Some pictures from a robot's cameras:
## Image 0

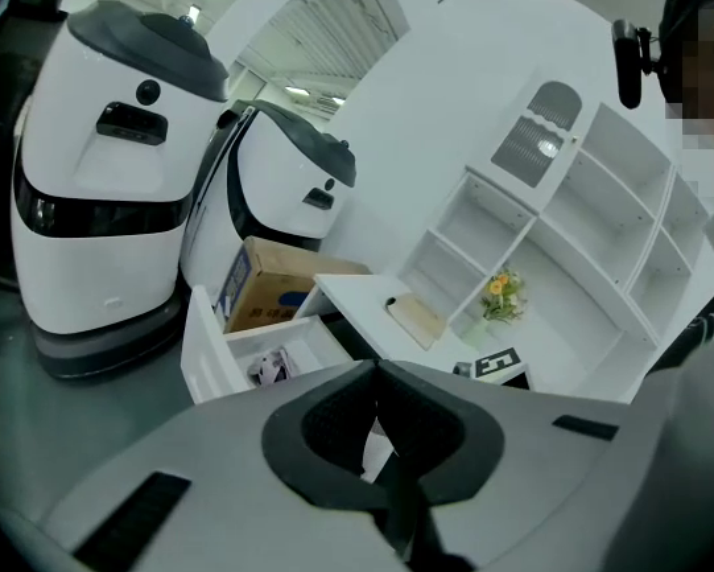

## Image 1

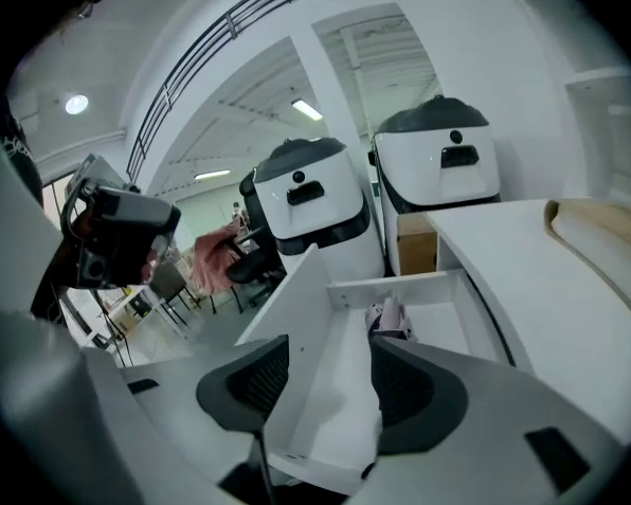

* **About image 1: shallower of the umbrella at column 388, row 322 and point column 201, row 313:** the umbrella at column 388, row 322
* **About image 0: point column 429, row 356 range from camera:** 0.47 meters
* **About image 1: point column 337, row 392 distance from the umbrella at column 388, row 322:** 0.15 meters
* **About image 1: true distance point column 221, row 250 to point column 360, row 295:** 1.49 meters
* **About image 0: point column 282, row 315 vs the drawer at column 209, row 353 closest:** the drawer at column 209, row 353
